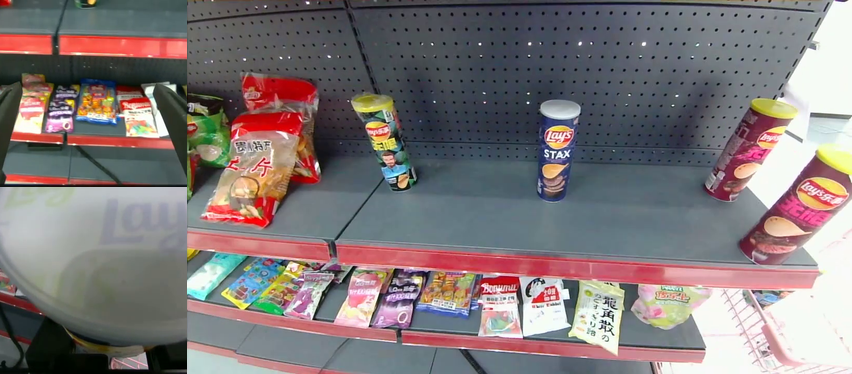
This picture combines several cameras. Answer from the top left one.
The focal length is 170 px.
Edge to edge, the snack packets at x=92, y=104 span 0.161 m.
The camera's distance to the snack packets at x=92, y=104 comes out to 0.715 m.
